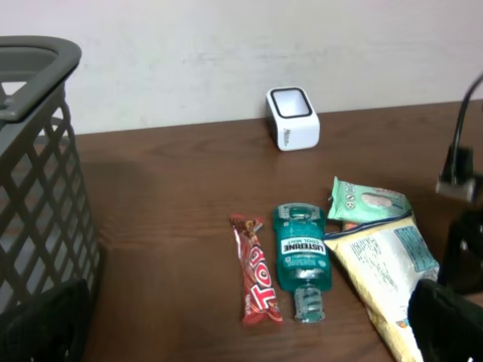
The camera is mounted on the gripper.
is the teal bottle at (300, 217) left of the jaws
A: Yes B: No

B

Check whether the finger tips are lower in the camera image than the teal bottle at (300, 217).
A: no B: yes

B

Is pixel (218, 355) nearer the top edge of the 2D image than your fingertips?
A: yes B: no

B

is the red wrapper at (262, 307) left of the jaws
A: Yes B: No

B

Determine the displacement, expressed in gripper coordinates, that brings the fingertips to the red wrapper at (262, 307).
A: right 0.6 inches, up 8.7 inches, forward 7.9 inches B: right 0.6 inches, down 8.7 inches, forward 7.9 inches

B

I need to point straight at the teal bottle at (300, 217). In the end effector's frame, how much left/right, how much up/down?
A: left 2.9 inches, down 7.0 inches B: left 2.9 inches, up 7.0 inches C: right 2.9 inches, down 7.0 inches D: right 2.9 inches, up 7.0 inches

C

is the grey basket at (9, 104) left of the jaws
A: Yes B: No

A

